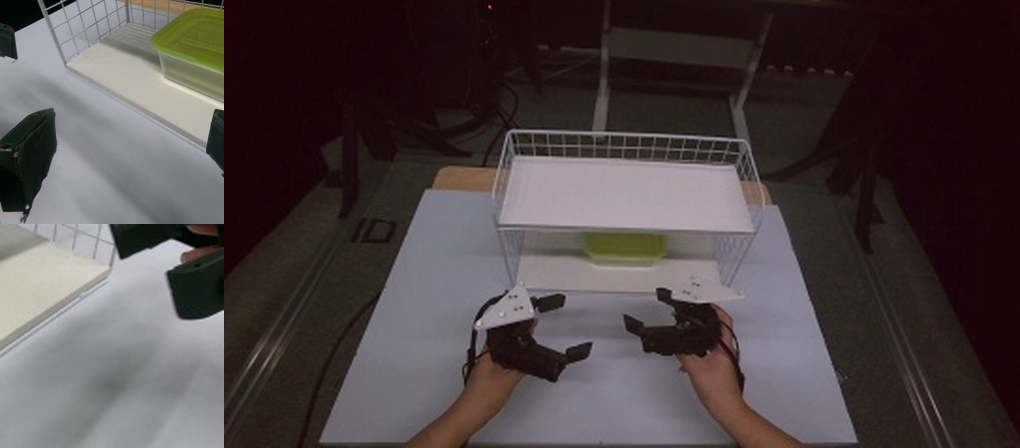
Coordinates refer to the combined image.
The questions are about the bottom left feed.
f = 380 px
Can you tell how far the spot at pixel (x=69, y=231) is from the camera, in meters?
0.462
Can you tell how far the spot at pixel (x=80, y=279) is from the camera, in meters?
0.360
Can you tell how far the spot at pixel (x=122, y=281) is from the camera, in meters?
0.405
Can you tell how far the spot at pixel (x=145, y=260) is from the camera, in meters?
0.458
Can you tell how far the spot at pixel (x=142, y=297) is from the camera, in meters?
0.389
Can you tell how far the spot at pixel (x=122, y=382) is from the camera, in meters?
0.283
